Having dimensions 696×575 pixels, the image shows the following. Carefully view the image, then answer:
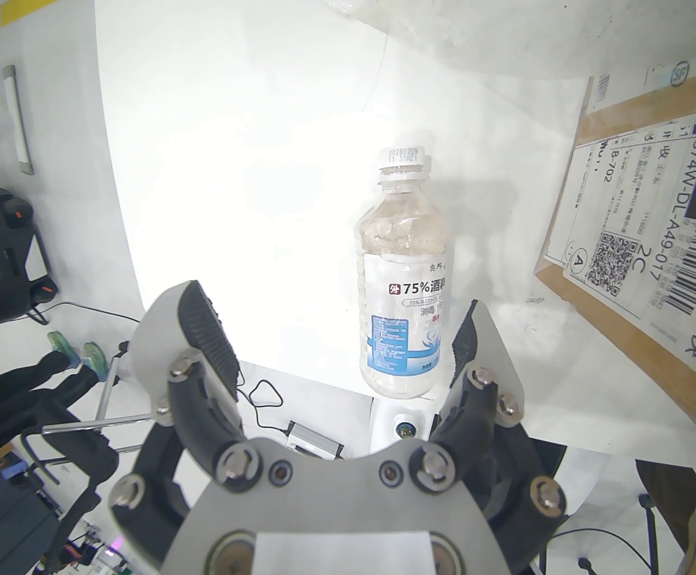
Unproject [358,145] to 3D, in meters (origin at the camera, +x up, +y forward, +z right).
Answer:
(0.111, 0.197, 0.015)

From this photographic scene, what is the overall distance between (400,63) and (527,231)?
150mm

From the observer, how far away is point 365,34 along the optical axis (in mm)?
169

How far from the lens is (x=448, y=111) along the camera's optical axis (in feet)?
0.572

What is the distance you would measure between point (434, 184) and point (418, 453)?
0.187 metres

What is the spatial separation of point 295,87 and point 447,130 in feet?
0.390

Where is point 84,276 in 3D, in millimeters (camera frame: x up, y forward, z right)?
(67, 1264, -1315)

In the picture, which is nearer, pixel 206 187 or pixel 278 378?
pixel 206 187

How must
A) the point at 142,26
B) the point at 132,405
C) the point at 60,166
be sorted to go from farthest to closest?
the point at 132,405
the point at 60,166
the point at 142,26

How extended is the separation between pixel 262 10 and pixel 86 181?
136.3 centimetres

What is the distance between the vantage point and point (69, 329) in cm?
146.7

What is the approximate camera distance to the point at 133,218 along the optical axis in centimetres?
28.5

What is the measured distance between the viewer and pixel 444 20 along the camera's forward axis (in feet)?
0.509

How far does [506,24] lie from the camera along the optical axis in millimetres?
147

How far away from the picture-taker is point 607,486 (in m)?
0.976

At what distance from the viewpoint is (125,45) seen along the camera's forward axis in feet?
0.695

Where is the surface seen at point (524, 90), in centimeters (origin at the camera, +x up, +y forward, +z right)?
(13.0, 15.8, 12.1)

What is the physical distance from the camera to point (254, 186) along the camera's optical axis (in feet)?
0.760

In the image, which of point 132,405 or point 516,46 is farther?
point 132,405

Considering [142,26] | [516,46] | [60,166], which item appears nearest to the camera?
[516,46]

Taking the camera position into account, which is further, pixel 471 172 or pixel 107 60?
pixel 107 60

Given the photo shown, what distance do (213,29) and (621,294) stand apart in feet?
1.045

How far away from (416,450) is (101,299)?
1.758 meters
